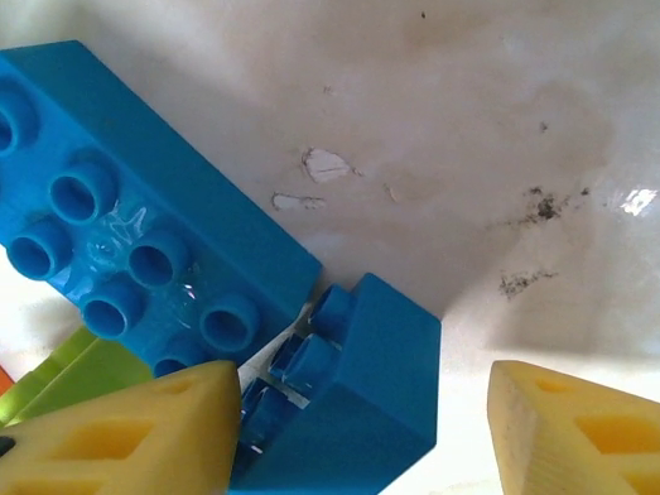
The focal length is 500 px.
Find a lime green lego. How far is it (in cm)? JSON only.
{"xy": [87, 368], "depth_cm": 10.4}
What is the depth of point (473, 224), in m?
0.093
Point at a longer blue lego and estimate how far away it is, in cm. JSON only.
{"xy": [104, 207], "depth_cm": 8.2}
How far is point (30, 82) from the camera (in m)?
0.078
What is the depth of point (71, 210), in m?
0.082
